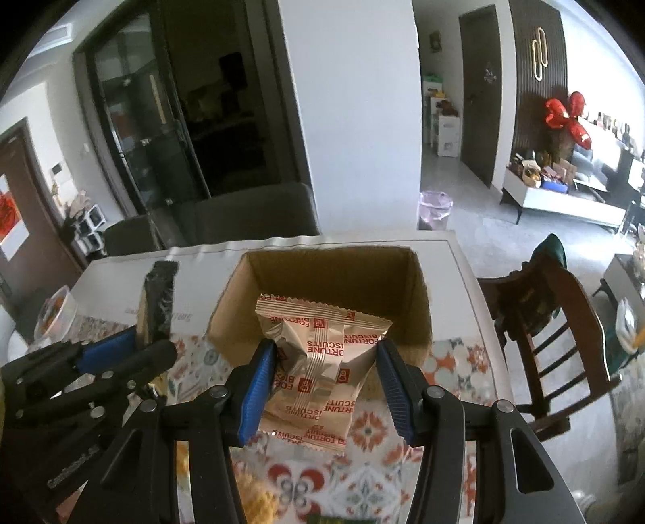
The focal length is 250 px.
Looking at this photo, what's the depth of the point at [272, 264] (millimeters)? -> 350 millimeters
Find the distance between the point at [353, 225] and the point at [484, 107]. [millimeters] -> 2213 millimeters
Does the photo show a biscuit packet? -> yes
